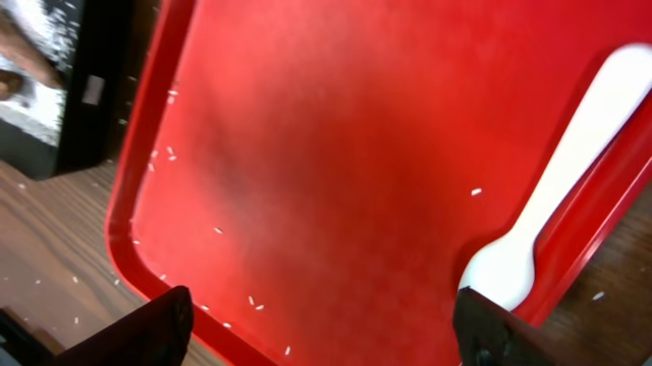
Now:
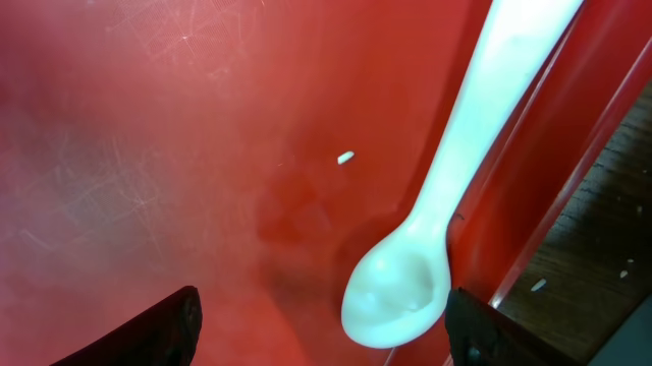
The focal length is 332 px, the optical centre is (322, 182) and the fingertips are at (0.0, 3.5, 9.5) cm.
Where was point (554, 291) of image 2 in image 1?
[610, 303]
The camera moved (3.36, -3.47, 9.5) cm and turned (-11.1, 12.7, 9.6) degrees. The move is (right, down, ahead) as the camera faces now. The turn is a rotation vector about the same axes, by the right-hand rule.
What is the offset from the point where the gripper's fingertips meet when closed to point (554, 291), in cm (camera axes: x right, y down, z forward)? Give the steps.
In image 1: (610, 303)
Lens distortion: small
Corrected for the turn = (610, 303) rotated by (11.1, -12.7, -9.6) degrees = (501, 187)
Parallax in y = 187 - 291 = -104 px
Pixels from centre = 187 - 182 = 5 px
Depth = (focal length * move down - pixels from centre * move ahead) / parallax = (332 * (-3.47) - 5 * 9.5) / (-104) = (-1152.04 - 47.5) / (-104) = -1199.54 / (-104) = 11.5 cm
Right of the camera ~ 8.2 cm
Down from the camera ~ 3.8 cm
Offset = (right, down, depth) - fingertips = (8.2, 3.8, 11.5) - (0.0, 3.5, 9.5) = (8.2, 0.3, 2.0) cm
Between the fingers? no
